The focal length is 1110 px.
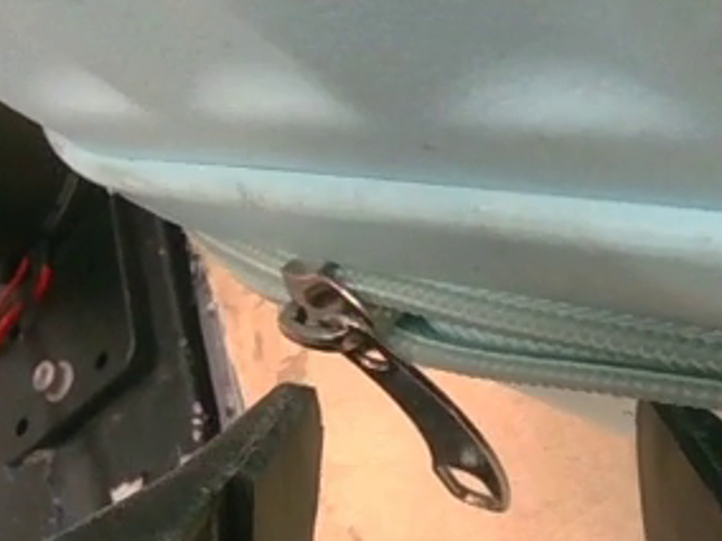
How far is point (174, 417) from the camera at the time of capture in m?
0.34

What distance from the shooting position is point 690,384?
91 millimetres

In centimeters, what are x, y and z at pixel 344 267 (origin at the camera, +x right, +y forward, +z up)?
(-0.1, 11.9, 0.0)

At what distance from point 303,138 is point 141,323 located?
0.27 m

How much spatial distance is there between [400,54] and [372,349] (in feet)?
0.19

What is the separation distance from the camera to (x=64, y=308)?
387mm

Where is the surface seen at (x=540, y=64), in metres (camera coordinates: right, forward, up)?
(0.011, 0.064, 0.012)

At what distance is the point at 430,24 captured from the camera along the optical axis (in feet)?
0.22

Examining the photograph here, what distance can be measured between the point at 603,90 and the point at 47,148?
1.169 feet

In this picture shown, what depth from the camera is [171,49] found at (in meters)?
0.09

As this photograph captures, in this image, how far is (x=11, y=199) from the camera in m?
0.39

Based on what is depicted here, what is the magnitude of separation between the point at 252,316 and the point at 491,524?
11.4 centimetres

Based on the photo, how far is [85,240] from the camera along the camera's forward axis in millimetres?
393

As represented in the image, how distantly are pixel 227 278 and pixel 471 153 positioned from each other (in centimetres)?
27.4

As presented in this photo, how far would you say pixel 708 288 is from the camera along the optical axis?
7.7cm

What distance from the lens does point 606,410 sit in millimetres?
242

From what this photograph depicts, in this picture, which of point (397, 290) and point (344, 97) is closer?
point (344, 97)

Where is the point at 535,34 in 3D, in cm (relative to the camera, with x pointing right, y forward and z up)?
(1.0, 6.1, 1.3)
